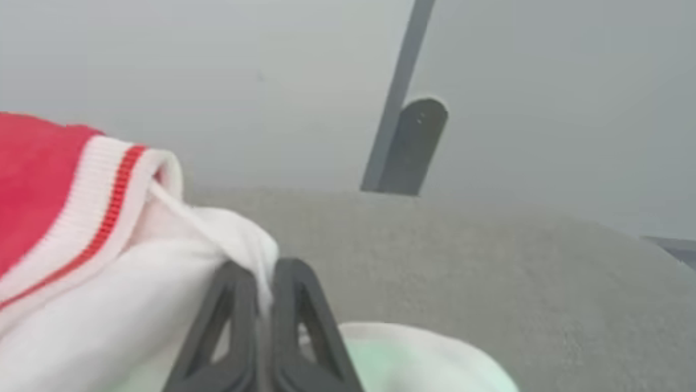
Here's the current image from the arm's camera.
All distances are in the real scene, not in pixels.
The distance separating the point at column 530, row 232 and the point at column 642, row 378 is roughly 9 cm.
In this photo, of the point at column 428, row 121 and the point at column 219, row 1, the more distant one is the point at column 428, row 121.
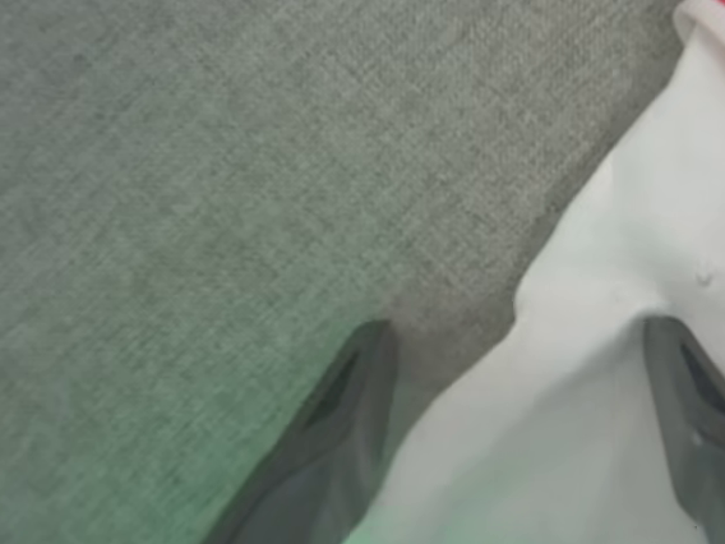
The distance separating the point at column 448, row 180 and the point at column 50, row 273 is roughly 7 cm.
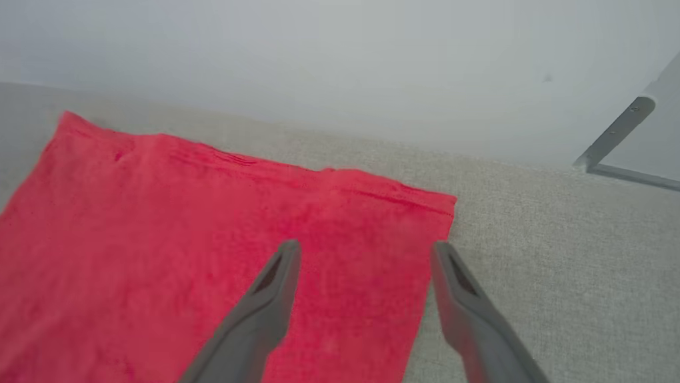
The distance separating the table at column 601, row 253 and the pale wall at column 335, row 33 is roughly 33 cm.
